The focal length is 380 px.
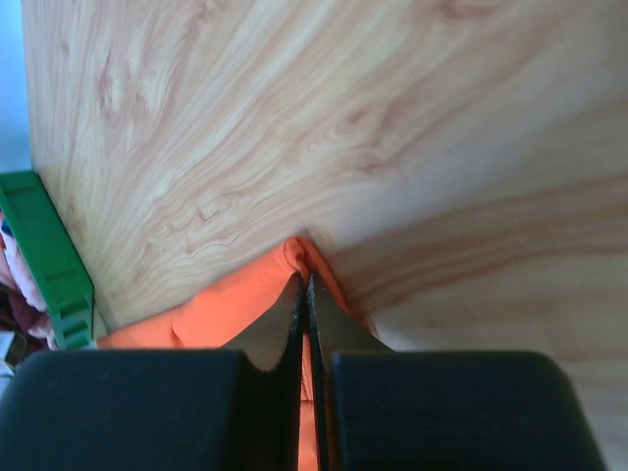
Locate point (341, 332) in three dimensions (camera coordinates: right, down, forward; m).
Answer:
(0.008, 0.023, 0.090)

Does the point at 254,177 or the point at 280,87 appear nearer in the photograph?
the point at 280,87

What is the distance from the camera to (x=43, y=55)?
13.25 inches

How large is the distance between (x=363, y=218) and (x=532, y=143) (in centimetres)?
5.3

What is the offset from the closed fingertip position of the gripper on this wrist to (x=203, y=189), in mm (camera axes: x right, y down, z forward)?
(-54, -43, 47)

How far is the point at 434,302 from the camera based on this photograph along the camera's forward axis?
0.11 m

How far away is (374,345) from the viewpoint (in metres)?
0.08

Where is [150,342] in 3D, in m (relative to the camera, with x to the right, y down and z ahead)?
(-0.146, 0.100, 0.346)

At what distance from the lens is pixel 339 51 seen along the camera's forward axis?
10.7 cm

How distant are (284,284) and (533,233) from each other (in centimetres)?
10.0

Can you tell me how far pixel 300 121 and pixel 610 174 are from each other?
0.284 ft

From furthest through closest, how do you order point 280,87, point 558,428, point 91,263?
point 91,263, point 280,87, point 558,428

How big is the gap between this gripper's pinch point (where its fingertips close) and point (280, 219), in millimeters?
29

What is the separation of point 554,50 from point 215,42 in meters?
0.12

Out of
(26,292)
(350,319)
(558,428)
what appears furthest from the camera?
(26,292)

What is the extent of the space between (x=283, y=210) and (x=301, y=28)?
0.07 meters

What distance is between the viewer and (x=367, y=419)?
0.03 meters

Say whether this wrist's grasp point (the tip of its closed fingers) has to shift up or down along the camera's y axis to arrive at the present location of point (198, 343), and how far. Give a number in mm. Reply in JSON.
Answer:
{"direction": "down", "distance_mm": 54}

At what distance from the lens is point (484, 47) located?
0.08 m

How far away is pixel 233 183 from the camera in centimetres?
17.2

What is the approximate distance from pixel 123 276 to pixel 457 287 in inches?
14.85

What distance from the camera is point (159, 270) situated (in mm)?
294

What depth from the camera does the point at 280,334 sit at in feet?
0.29

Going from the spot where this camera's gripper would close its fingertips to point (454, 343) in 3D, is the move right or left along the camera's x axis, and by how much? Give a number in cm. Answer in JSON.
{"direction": "right", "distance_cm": 4.4}

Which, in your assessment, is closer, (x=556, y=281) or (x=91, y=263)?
(x=556, y=281)

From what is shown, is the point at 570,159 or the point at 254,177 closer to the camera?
the point at 570,159

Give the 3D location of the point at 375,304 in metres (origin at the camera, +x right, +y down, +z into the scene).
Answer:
(0.023, 0.024, 0.131)
